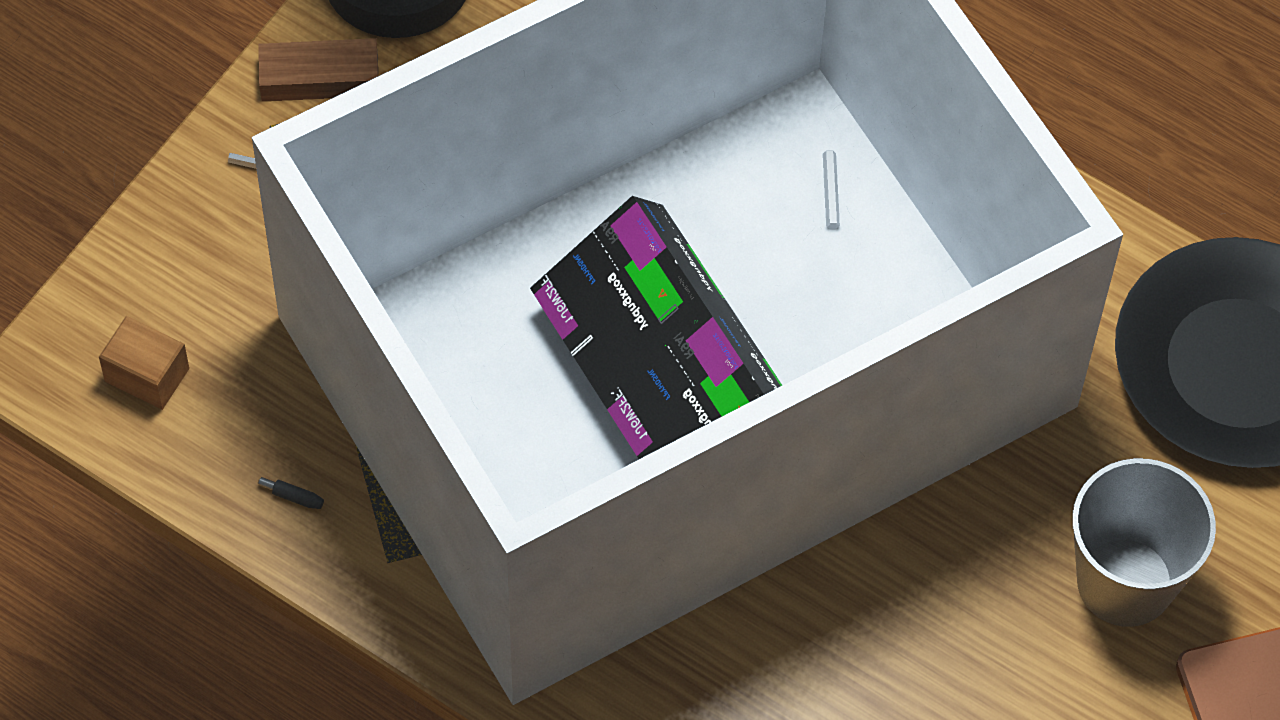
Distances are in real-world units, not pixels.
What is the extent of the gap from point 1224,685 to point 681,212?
456 millimetres

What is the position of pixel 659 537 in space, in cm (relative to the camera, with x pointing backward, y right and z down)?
(-215.6, 1.1, 10.1)

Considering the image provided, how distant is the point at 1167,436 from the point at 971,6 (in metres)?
1.038

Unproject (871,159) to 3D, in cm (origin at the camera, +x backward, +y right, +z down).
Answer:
(-242.3, 14.8, -12.8)

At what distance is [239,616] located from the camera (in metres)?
3.021

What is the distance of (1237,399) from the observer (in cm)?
234.8

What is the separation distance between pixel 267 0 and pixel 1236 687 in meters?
1.334

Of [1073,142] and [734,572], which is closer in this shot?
[734,572]

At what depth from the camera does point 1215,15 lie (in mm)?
3292

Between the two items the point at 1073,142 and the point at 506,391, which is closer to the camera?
the point at 506,391

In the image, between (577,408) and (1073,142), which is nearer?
(577,408)

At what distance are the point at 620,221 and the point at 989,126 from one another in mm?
240

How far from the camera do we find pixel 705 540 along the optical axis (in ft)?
7.211

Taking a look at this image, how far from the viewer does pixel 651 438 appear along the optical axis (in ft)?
7.504

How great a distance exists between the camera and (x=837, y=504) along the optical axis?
2.264m

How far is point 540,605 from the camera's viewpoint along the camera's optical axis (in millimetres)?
2144

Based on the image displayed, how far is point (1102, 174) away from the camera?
3218mm
